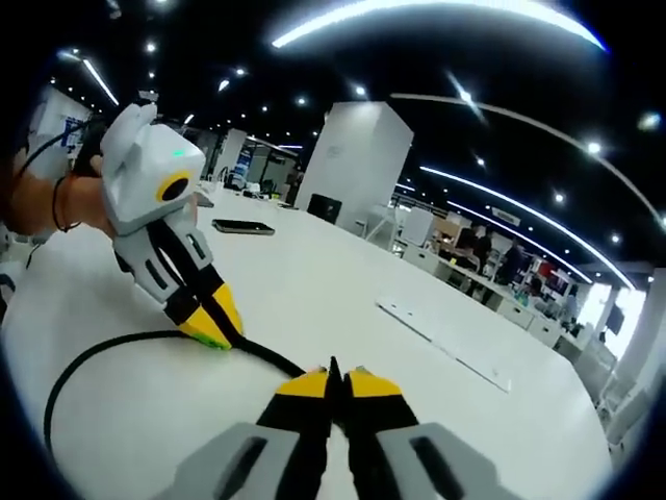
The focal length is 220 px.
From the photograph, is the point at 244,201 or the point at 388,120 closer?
the point at 244,201

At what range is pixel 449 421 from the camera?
0.160 metres

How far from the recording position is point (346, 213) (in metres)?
2.791

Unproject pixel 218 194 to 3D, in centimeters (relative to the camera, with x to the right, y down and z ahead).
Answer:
(-58.7, -35.5, 94.0)

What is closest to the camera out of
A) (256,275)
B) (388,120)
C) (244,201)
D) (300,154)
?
(256,275)

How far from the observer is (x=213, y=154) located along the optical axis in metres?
4.859

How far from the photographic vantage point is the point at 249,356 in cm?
17.4

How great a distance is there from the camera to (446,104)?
2.093 meters

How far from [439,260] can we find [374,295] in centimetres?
193.8

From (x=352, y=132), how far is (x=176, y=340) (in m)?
3.197

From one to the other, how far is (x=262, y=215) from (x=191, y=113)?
6.252 m

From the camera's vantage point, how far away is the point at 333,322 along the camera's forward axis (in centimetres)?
28.4

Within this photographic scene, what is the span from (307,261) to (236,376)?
1.124ft

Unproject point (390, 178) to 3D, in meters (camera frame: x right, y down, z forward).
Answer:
(0.853, -1.341, 3.129)

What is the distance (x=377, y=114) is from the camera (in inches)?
95.41

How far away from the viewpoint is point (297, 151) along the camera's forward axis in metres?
4.847

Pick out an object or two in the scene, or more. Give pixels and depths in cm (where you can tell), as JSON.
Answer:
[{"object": "strip", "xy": [442, 341], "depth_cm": 32.9}, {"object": "cable", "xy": [97, 348]}, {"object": "dark phone", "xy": [241, 226], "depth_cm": 50.7}]

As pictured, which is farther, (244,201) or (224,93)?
(224,93)
